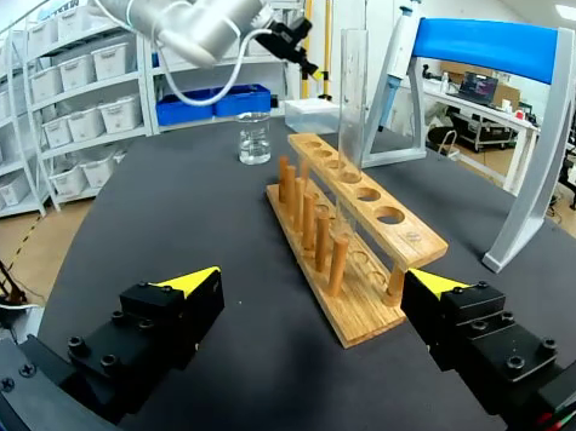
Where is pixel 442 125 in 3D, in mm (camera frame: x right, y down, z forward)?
(1742, -991, 2390)

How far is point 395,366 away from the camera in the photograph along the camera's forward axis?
153 mm

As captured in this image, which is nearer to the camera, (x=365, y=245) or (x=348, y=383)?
(x=348, y=383)

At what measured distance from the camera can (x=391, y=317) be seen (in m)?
0.176

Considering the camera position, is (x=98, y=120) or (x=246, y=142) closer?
(x=246, y=142)

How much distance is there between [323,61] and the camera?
6.911 ft

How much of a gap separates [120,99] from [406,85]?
96.37 inches

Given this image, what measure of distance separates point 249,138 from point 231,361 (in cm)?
35.3

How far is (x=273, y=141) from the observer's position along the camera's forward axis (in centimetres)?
55.7

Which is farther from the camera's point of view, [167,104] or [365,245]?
[167,104]

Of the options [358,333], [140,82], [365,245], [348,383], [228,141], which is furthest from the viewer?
[140,82]

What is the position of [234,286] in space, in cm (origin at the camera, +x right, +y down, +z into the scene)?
(-5.0, 6.7, 23.0)

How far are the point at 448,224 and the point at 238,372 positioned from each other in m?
0.289

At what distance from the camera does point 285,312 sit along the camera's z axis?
0.671ft

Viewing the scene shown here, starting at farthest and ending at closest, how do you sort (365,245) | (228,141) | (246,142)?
(228,141)
(246,142)
(365,245)

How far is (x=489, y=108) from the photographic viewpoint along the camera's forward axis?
1282mm

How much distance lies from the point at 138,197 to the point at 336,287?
33.9 cm

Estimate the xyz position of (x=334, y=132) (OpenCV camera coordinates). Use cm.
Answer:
(11.1, -20.1, 59.2)

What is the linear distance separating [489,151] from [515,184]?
168.3 centimetres

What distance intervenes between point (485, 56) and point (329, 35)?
1.925 m

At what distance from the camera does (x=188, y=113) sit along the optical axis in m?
1.592

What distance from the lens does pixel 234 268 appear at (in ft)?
0.818

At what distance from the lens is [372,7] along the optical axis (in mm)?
1915
